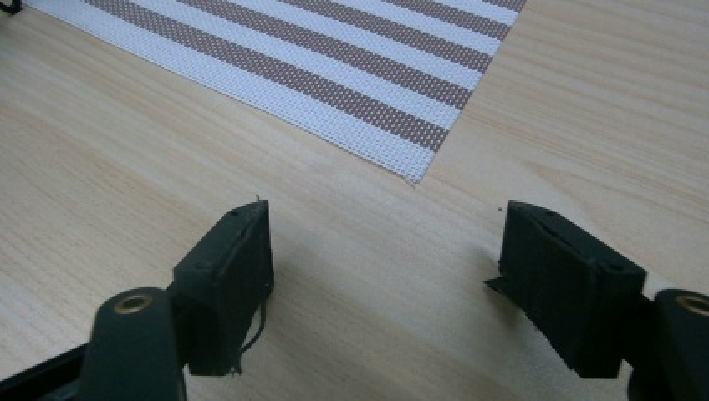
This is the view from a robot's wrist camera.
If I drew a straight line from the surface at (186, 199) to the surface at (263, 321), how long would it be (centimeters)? Close to 4.9 cm.
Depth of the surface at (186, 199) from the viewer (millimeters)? Approximately 120 mm.
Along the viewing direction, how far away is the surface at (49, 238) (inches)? Roughly 4.5 in from the viewpoint.
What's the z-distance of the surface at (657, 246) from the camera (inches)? Its depth is about 4.3 in.
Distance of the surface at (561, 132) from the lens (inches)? Around 5.2 in.
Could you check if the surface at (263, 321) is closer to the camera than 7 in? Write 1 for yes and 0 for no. 1
